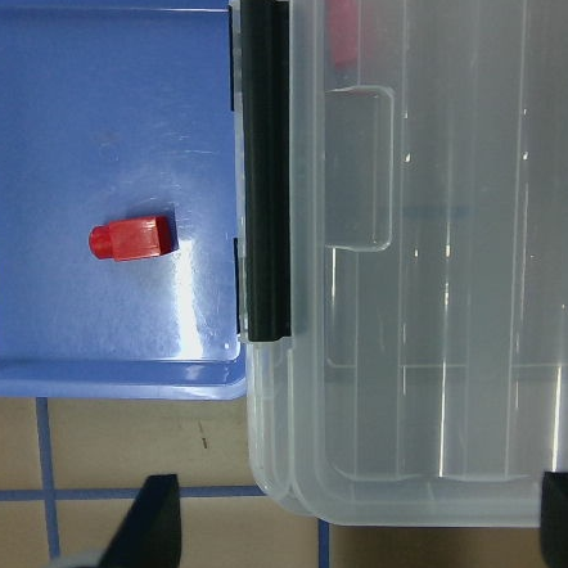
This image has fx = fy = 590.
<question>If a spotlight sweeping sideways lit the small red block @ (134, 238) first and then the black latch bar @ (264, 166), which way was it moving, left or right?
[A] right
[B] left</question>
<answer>[A] right</answer>
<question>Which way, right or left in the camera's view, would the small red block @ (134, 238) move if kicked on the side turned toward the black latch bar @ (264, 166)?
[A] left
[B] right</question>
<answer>[A] left</answer>
